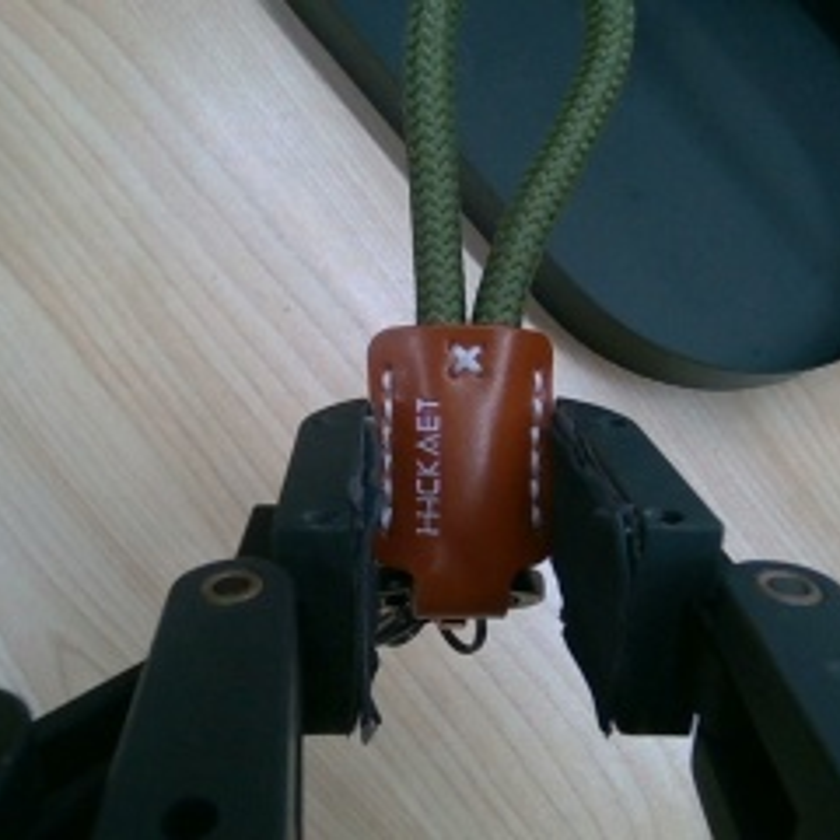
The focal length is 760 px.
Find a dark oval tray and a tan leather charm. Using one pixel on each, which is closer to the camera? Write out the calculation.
Dark oval tray: pixel (771, 218), depth ≈ 25.7 cm
Tan leather charm: pixel (456, 376), depth ≈ 8.4 cm
Depths: 8.4 < 25.7
Answer: tan leather charm
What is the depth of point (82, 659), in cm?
22.5
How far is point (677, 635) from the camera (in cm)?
7.5
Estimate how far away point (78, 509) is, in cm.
23.2
